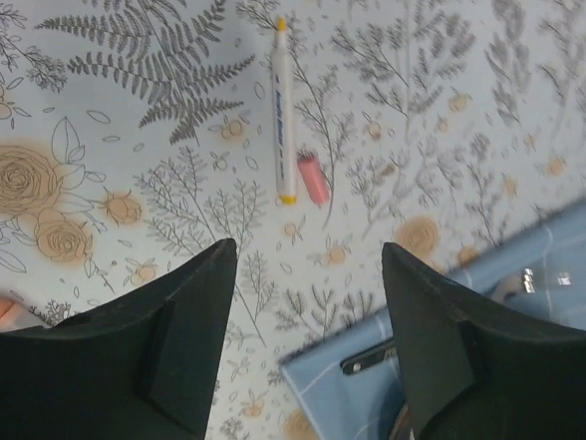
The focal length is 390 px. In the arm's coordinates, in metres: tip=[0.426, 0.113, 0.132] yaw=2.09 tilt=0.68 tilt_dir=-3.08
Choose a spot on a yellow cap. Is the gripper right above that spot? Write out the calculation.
Yellow cap: pixel (286, 200)
Where the gripper would land: (251, 185)
Offset right in the image: about 0.022 m
Offset up in the image: about -0.010 m
Image right, in the arm's axes = (cos(yaw), sin(yaw)) = (cos(2.09), sin(2.09)) = (-0.496, 0.868)
Image up, in the arm's axes = (-sin(yaw), cos(yaw)) = (-0.868, -0.496)
Move = offset right * image right + offset up * image up = 0.022 * (-0.496, 0.868) + (-0.010) * (-0.868, -0.496) = (-0.002, 0.024) m
Goal = tip + move = (0.426, 0.113) + (-0.002, 0.024) = (0.424, 0.137) m
Length of the move = sqrt((-0.002)^2 + 0.024^2) = 0.024 m
Lined up (within 0.02 m)? 0.024 >= 0.02, so no
